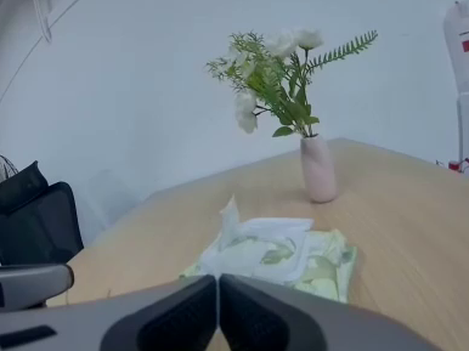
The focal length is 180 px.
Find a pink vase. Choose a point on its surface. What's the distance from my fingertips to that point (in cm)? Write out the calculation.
Where the fingertips would meet: at (214, 273), depth: about 10.7 cm
Pink vase: at (318, 170), depth: about 29.6 cm
Ahead = object depth - fingertip depth = 29.6 - 10.7 = 18.9 cm
Right of the fingertips: about 16.9 cm
Down from the fingertips: about -8.1 cm
Straight-line distance = sqrt(ahead^2 + right^2 + down^2) = sqrt(18.9^2 + 16.9^2 + (-8.1)^2) = 26.6 cm
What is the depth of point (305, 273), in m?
0.126
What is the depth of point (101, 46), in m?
0.744
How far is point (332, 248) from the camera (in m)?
0.151
